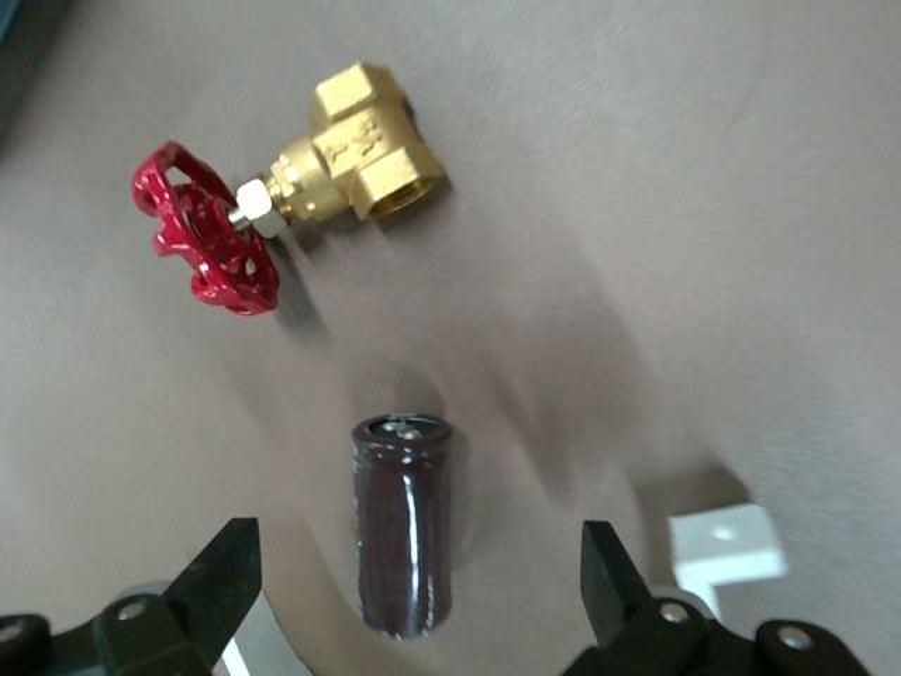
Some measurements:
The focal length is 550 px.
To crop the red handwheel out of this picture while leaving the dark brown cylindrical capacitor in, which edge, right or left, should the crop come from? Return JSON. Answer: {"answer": "left"}
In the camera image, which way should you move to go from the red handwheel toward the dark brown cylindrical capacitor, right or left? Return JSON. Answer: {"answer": "right"}
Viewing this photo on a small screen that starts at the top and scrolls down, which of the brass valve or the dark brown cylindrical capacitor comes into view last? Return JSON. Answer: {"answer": "the dark brown cylindrical capacitor"}
